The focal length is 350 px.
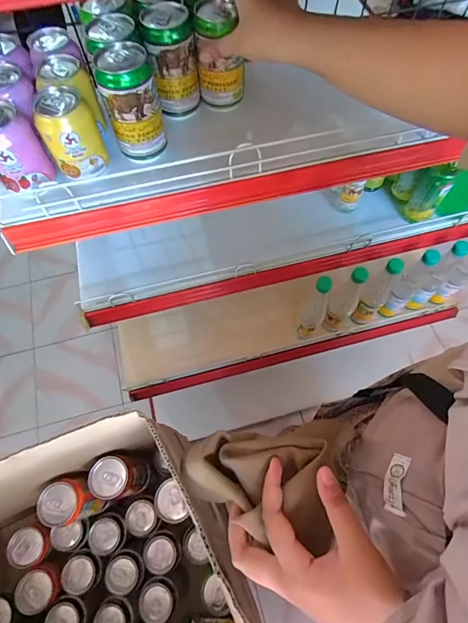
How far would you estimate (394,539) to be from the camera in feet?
0.992

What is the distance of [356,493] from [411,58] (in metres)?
0.415

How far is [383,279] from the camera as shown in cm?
77.3

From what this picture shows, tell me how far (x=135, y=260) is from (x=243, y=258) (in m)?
0.222

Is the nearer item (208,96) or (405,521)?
(405,521)

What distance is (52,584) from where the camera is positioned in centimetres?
57.1

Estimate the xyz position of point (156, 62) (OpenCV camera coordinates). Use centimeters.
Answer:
(-9.6, -31.1, 43.9)

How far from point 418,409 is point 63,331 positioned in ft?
4.360

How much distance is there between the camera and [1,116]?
384mm

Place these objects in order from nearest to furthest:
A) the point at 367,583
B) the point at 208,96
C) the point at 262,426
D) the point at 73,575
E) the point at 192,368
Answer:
the point at 367,583 < the point at 208,96 < the point at 73,575 < the point at 192,368 < the point at 262,426

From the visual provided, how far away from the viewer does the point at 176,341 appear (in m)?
0.889

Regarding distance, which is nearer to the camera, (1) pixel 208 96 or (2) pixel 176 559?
(1) pixel 208 96

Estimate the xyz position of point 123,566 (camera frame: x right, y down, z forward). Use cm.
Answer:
(-18.5, 42.5, 58.5)

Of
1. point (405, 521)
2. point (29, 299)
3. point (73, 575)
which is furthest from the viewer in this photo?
point (29, 299)

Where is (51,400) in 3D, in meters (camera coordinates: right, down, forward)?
(-0.635, 0.311, 1.223)

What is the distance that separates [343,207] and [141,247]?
1.407ft

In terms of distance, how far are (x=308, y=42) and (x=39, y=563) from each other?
2.700 ft

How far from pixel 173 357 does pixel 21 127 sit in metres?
0.589

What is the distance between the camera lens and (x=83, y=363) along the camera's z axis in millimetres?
1254

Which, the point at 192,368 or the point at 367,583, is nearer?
the point at 367,583

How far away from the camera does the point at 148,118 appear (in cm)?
41.6

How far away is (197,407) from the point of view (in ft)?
3.705

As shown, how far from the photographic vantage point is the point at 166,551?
0.591m
